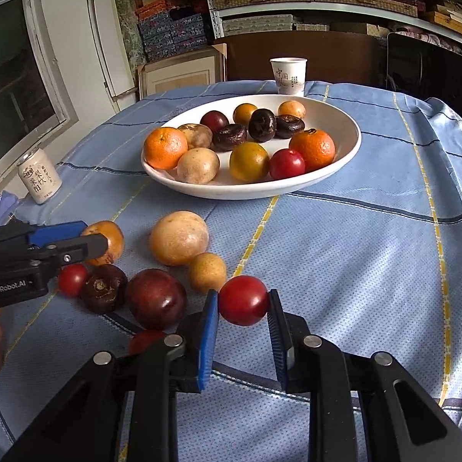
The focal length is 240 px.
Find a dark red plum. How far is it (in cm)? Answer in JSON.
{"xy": [156, 299], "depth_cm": 12.9}
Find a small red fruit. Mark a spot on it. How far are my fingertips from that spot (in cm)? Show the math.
Where the fingertips would meet: at (245, 302), depth: about 12.9 cm
Small red fruit: at (243, 300), depth: about 11.2 cm
Ahead = object depth - fingertip depth = 11.2 - 12.9 = -1.7 cm
Right of the fingertips: about -0.1 cm
Down from the fingertips: about -0.6 cm
Distance = sqrt(ahead^2 + right^2 + down^2) = sqrt((-1.7)^2 + (-0.1)^2 + (-0.6)^2) = 1.8 cm
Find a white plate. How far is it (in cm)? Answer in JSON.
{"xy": [352, 144], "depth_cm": 21.0}
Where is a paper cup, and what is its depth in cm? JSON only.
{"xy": [288, 77], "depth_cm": 37.4}
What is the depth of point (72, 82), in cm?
88.8
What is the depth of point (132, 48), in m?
1.110
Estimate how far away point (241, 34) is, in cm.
94.5
